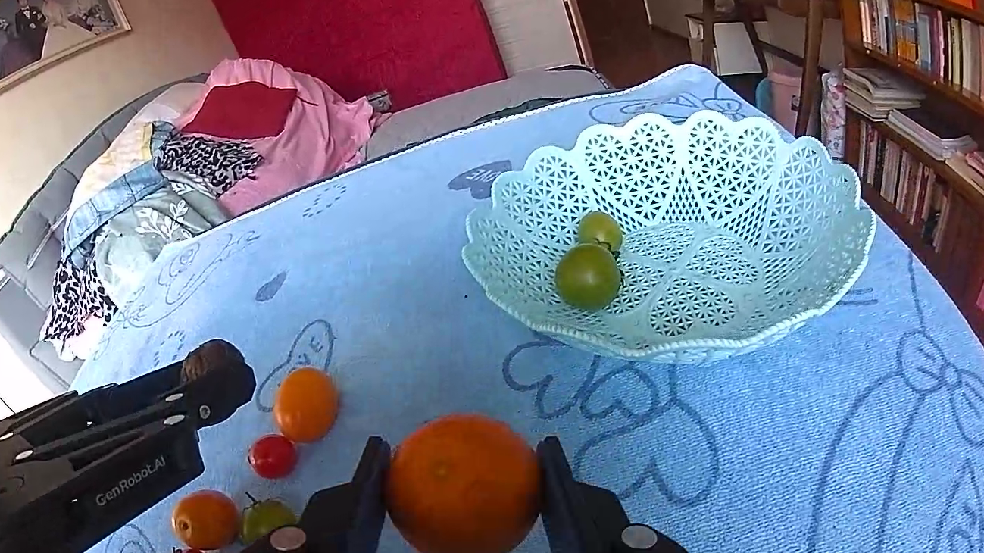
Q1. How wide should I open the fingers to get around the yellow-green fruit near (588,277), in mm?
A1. Around 34 millimetres, I'd say.

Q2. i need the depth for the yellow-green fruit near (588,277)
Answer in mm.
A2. Close to 229 millimetres.

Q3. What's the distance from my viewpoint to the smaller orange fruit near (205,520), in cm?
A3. The smaller orange fruit near (205,520) sits about 20.3 centimetres away.

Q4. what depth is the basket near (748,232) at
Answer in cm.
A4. About 23.9 centimetres from the camera.

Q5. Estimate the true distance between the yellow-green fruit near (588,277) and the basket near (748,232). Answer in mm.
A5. 116 millimetres or so.

